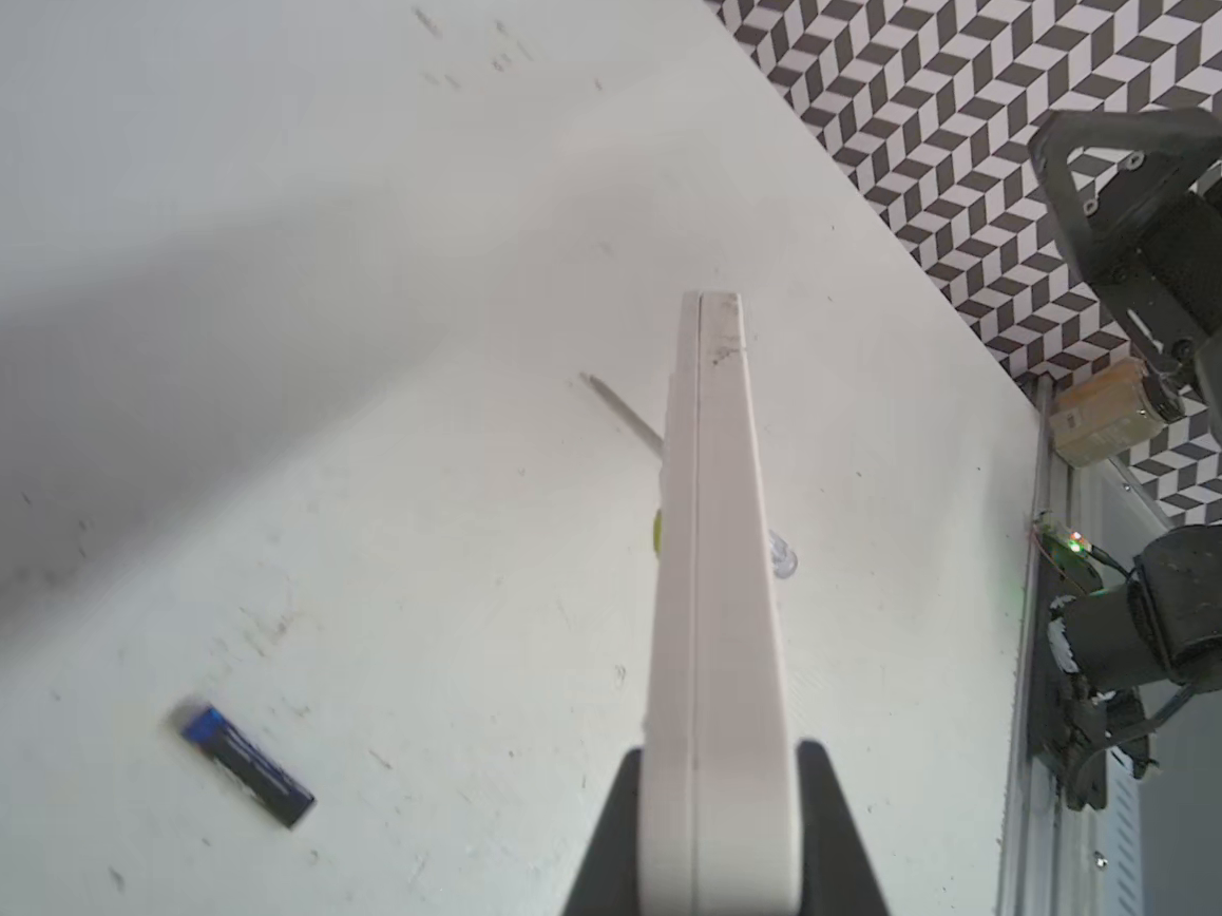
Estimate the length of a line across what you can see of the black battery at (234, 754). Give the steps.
Real size ≈ 4.8 cm
Opposite edges: (180, 705), (303, 817)
Size in pixels = √((303 − 180)² + (817 − 705)²) = 166 px
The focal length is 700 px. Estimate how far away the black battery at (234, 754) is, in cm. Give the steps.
Distance = focal length × real size / size in pixels = 700 × 4.8 / 166 = 20.2 cm
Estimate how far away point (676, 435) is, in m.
0.103
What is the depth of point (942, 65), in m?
0.651
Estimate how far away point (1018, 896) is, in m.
0.391
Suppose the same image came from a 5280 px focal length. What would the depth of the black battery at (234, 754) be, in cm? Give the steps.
Distance = focal length × real size / size in pixels = 5280 × 4.8 / 166 = 152.7 cm
